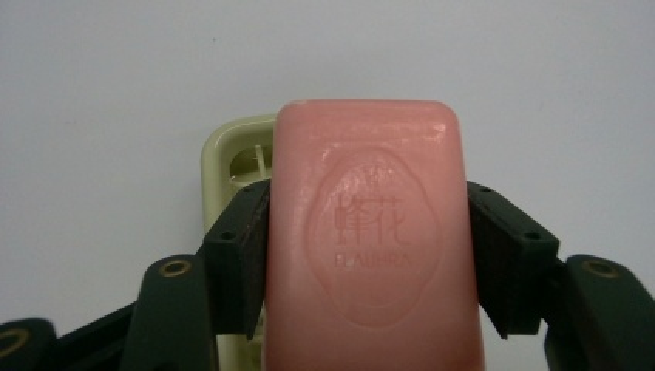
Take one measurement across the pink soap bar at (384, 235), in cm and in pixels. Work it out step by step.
Real size ≈ 4.8 cm
Endpoints: (269, 235), (470, 235)
Size in the image = 470 - 269 = 201 px
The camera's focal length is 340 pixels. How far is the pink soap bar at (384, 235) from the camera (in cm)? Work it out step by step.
Depth = focal length * real size / size in the image = 340 * 4.8 / 201 = 8.1 cm
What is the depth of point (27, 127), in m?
0.186
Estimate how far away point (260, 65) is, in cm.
21.1
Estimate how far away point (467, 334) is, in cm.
7.4
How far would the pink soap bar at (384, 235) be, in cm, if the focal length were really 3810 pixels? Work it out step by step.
Depth = focal length * real size / size in the image = 3810 * 4.8 / 201 = 91.0 cm
